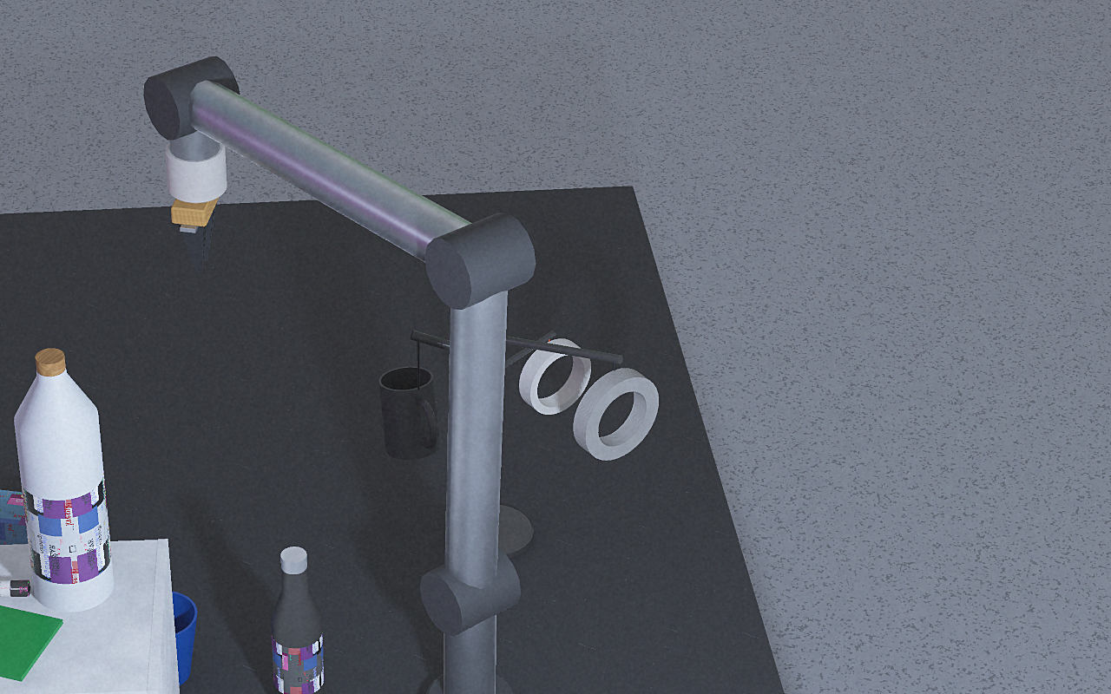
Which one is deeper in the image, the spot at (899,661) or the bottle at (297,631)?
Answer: spot at (899,661)
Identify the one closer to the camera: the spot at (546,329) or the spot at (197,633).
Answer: spot at (197,633)
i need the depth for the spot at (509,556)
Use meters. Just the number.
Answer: 3.3
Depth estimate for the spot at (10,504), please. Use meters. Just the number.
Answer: 3.2
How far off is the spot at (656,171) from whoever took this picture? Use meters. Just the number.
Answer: 5.6
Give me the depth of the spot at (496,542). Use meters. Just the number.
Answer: 2.9
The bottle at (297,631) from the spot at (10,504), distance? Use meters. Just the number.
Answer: 0.5
